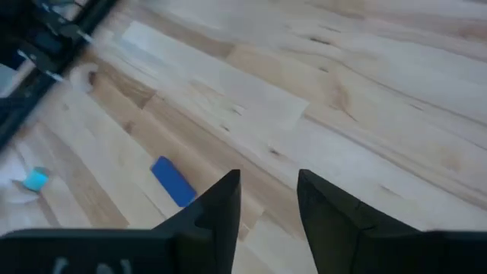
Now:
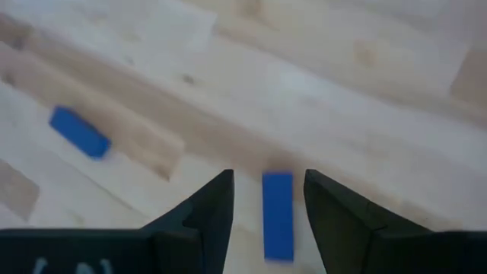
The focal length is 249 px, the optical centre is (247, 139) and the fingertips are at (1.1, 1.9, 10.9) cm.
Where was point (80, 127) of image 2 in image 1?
[175, 177]
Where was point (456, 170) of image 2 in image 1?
out of view
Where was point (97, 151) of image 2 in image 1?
[184, 200]
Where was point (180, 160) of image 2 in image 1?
[257, 225]
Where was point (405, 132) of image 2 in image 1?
out of view
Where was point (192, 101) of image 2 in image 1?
[274, 171]
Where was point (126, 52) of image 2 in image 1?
[225, 121]
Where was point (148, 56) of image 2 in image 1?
[243, 127]
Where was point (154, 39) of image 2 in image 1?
[250, 114]
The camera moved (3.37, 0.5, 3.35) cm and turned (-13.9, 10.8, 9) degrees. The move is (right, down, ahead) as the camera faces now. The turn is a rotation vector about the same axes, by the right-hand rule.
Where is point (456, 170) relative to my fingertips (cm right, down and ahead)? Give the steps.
In image 1: out of view, so can't triangulate
Estimated depth: about 18.6 cm
Right of the camera: about 15.9 cm
Down from the camera: about 2.3 cm
From the fingertips = (right, down, depth) - fingertips = (15.9, 2.3, 18.6) - (1.1, 1.9, 10.9) = (14.8, 0.4, 7.7) cm
Between the fingers? no
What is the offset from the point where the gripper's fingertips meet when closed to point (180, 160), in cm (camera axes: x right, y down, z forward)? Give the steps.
In image 1: (257, 225)
Lens distortion: small
Without the rotation = (257, 225) rotated by (13.9, -10.8, -9) degrees = (219, 163)
Shift in x = 219 - 180 = 39 px
Pixels from centre = 219 - 247 = -28 px
Depth = (focal length * move right - pixels from centre * move ahead) / shift = (249 * 3.37 - (-28) * 3.35) / 39 = (839.13 - (-93.8)) / 39 = 932.93 / 39 = 23.9 cm
Right of the camera = (x - centre x) * depth / focal length = (180 - 247) * 23.9 / 249 = -6.4 cm
Down from the camera = (y - centre y) * depth / focal length = (160 - 139) * 23.9 / 249 = 2.0 cm
From the fingertips = (right, down, depth) - fingertips = (-6.4, 2.0, 23.9) - (1.1, 1.9, 10.9) = (-7.5, 0.1, 13.0) cm
Between the fingers? no
